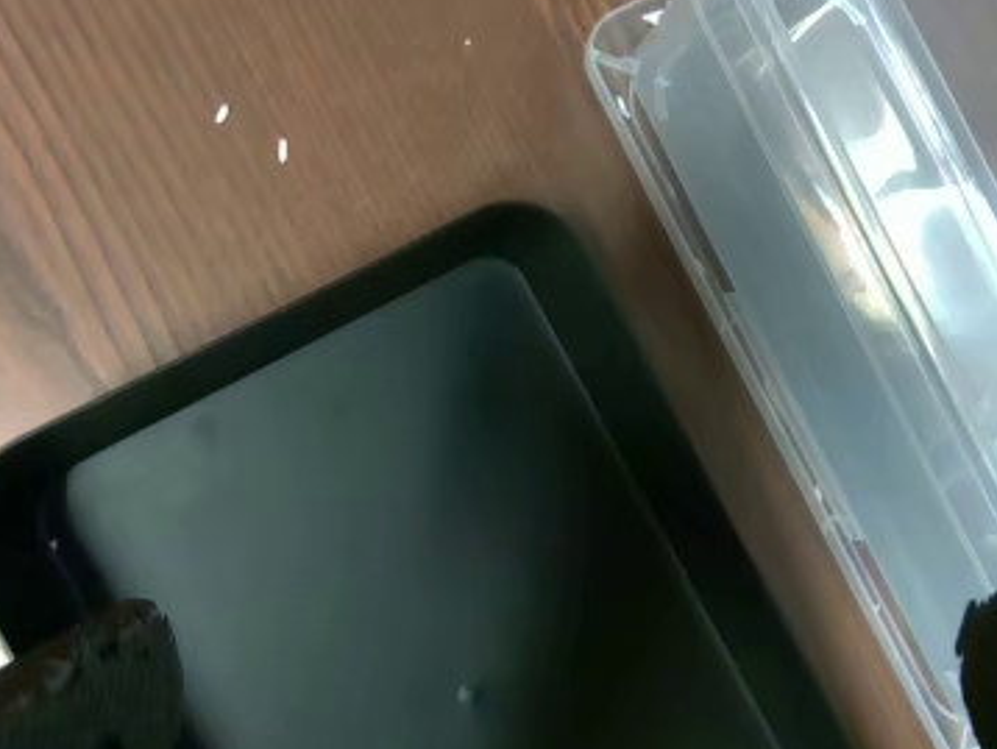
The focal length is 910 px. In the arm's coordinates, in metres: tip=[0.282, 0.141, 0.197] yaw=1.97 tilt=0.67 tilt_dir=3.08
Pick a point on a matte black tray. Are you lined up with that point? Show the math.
Matte black tray: pixel (394, 491)
Spot straight below the gripper: (347, 511)
Gap right in the image ≈ 0.015 m
Gap up in the image ≈ 0.007 m
Image right, in the arm's axes = (cos(yaw), sin(yaw)) = (cos(1.97), sin(1.97)) = (-0.389, 0.921)
Image up, in the arm's axes = (-sin(yaw), cos(yaw)) = (-0.921, -0.389)
Move = gap right · image right + gap up · image up = 0.015 · (-0.389, 0.921) + 0.007 · (-0.921, -0.389) = (-0.012, 0.011) m
Target = tip + move = (0.282, 0.141) + (-0.012, 0.011) = (0.270, 0.152) m
Distance to move = √((-0.012)² + 0.011²) = 0.016 m
Lined up (within 0.02 m)? 0.016 < 0.02, so yes
